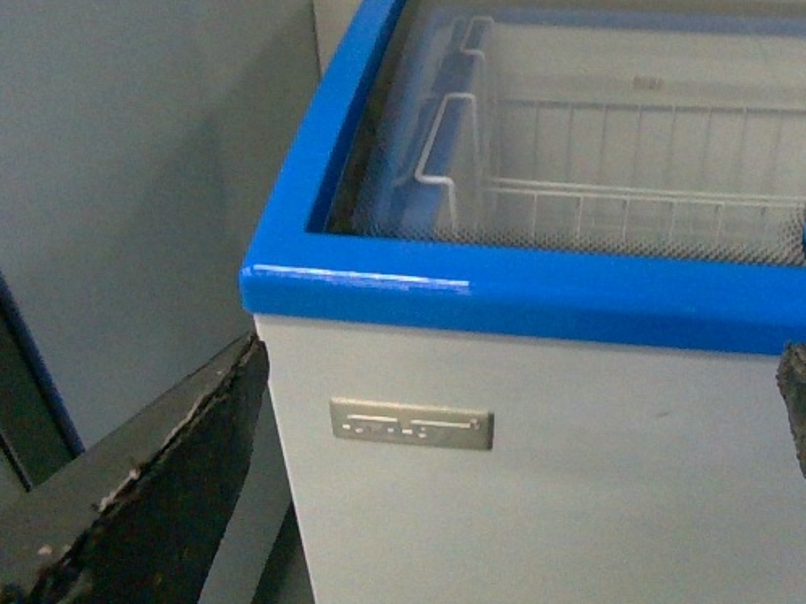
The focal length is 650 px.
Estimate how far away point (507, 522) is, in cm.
30.5
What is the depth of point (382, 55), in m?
0.374
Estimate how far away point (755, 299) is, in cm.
23.3
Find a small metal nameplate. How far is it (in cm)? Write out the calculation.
Pixel: (412, 425)
Endpoints: (331, 417), (491, 432)
Apparent size = sqrt((491 - 331)^2 + (432 - 417)^2) = 161 px
Physical size: about 7.0 cm
Distance from the camera = focal length * physical size / apparent size = 650 * 7.0 / 161 = 28.3 cm
